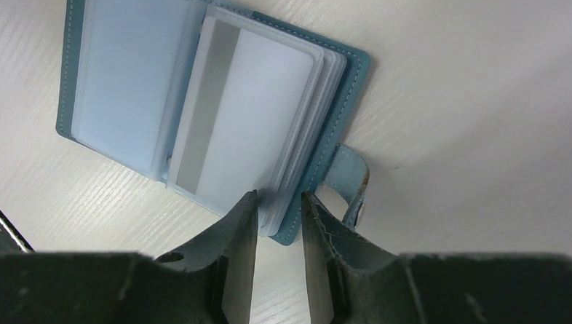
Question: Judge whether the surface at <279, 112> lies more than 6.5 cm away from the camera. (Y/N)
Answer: Y

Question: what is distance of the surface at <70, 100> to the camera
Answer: ~18.1 cm

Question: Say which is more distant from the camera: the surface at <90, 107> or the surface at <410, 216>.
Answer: the surface at <90, 107>

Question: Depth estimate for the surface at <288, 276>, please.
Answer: ~17.7 cm

